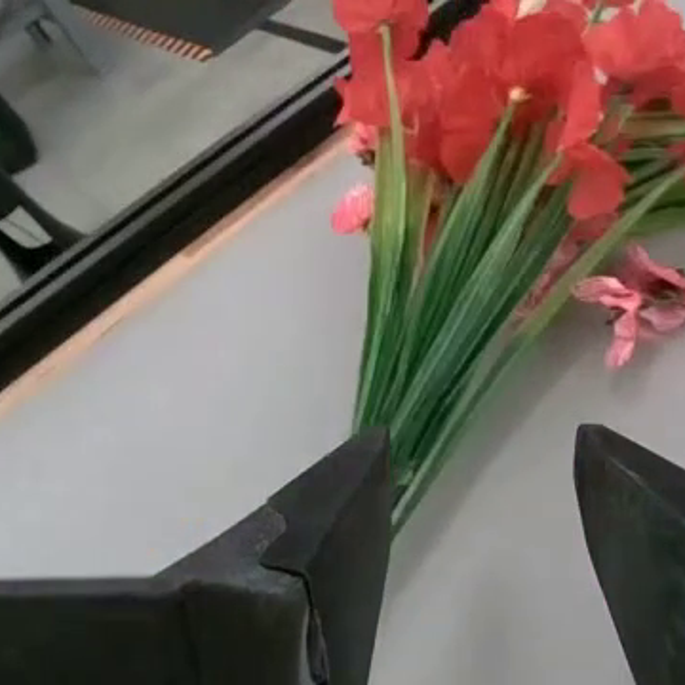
<question>What is the distance that the fingertips are from the red spray at (545, 86) (inches)?</question>
<answer>4</answer>
<question>Estimate the distance from the camera to the pink blossom at (644, 307). Report lengths in inches.</question>
<answer>7</answer>
<question>Gripper aimed at the pink blossom at (644, 307), within 1 inch?</question>
<answer>Nope.</answer>
